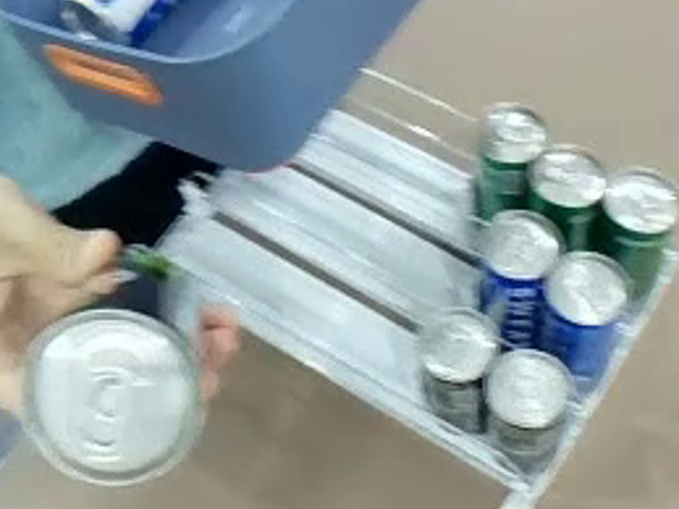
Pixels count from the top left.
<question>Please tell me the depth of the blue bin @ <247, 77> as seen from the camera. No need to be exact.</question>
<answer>approx. 0.44 meters</answer>
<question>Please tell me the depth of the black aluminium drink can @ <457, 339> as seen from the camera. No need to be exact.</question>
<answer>approx. 0.60 meters</answer>
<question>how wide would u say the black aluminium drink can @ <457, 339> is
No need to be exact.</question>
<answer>approx. 0.04 meters</answer>
